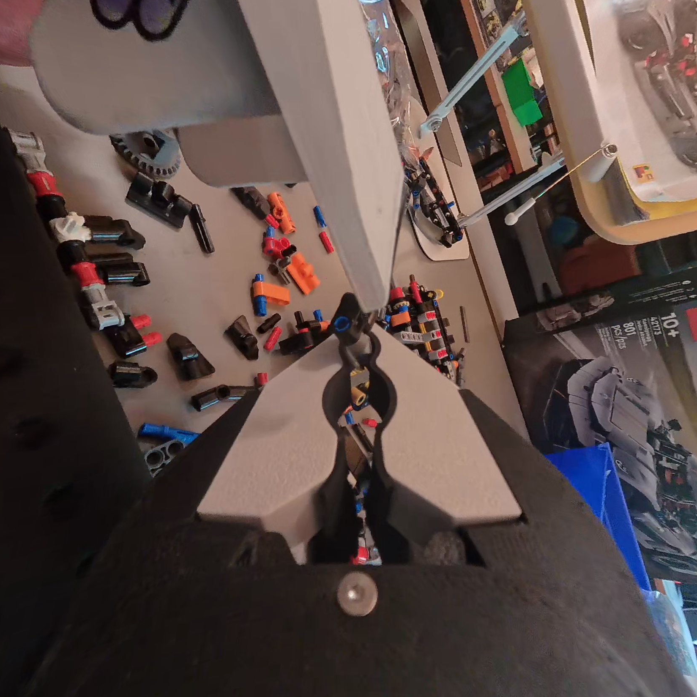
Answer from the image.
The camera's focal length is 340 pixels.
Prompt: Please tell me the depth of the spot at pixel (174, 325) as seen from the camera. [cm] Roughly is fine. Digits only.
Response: 16

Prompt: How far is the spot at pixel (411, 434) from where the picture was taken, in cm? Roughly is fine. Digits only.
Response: 8

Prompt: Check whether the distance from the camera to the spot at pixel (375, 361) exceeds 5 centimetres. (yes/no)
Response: Yes.

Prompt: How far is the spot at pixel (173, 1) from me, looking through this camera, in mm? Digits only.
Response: 59

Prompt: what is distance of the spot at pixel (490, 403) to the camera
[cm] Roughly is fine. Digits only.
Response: 43

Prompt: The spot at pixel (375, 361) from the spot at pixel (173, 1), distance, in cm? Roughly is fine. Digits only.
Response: 9

